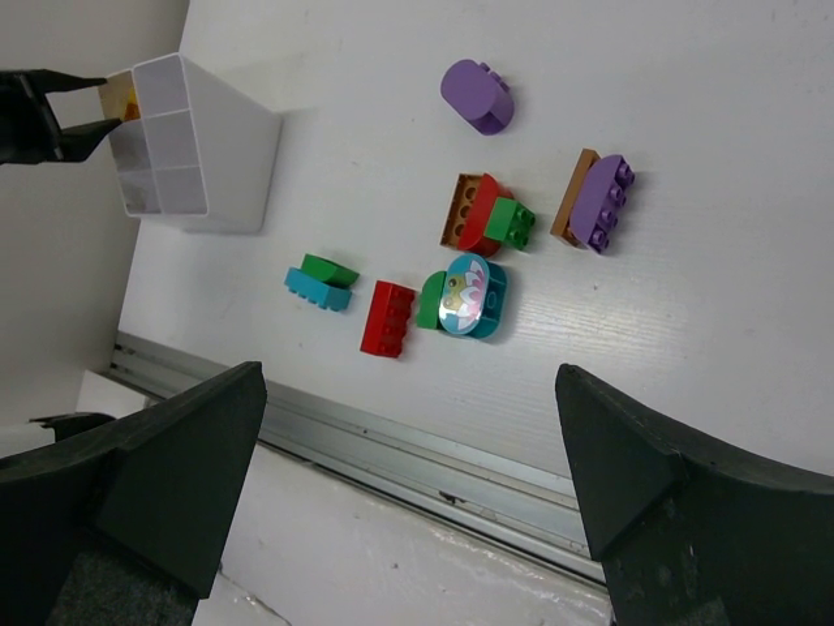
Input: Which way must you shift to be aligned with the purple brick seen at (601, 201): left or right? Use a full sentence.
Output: To center on the purple brick seen at (601, 201), the arm must translate right.
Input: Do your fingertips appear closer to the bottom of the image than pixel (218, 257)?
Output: Yes.
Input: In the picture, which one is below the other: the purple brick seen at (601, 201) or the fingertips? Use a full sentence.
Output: In the picture, the fingertips are below the purple brick seen at (601, 201).
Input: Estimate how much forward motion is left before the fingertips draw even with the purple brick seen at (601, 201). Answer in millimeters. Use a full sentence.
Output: Ignoring sideways offset, the purple brick seen at (601, 201) is ahead of the fingertips along the gripper's pointing direction by 191 millimeters.
